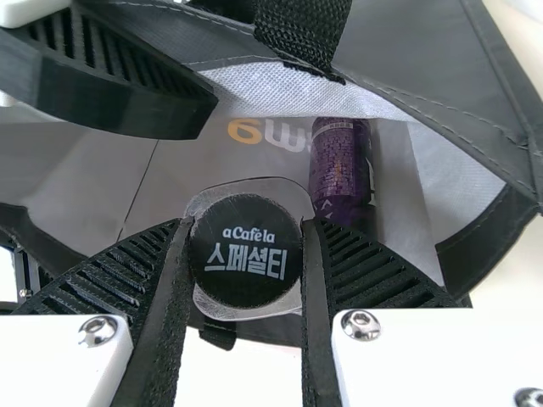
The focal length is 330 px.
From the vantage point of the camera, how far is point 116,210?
0.760 ft

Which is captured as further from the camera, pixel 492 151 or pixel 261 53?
pixel 261 53

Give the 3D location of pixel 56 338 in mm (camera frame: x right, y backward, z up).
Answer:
(-40, -61, -25)

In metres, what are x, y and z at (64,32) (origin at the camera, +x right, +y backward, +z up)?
(-0.068, -0.108, 0.056)

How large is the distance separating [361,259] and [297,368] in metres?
0.24

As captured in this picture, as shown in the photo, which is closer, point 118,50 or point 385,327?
point 385,327

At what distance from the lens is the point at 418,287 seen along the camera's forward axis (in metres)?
0.08

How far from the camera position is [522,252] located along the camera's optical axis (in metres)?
0.27

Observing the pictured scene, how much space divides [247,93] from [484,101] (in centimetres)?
9.4

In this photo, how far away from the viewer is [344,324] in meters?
0.07

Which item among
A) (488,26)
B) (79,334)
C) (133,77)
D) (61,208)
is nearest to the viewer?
(79,334)

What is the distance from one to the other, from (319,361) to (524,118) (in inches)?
4.62

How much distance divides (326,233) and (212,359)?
26.8 centimetres

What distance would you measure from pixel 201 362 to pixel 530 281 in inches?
11.72

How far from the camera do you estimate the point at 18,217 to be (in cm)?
16.9

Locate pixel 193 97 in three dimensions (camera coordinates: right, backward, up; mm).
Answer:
(-30, -129, 41)

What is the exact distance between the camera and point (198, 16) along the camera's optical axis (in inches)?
4.78

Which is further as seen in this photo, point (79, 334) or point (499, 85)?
point (499, 85)

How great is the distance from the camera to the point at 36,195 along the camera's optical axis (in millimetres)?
182

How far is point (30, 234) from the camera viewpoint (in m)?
0.17

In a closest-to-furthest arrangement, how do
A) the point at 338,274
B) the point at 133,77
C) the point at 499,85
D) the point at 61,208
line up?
1. the point at 338,274
2. the point at 133,77
3. the point at 499,85
4. the point at 61,208

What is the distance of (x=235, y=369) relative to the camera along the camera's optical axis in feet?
1.02

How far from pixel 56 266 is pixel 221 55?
137 mm
